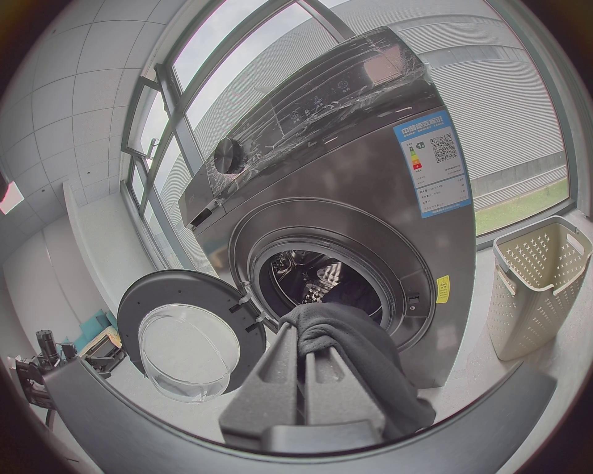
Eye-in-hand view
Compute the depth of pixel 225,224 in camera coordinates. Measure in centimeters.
about 32.8 cm

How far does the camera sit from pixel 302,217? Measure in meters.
about 0.245 m

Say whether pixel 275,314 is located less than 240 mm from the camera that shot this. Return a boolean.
false

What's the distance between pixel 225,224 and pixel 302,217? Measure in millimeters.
about 181 mm

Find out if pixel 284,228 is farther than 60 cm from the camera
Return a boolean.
false

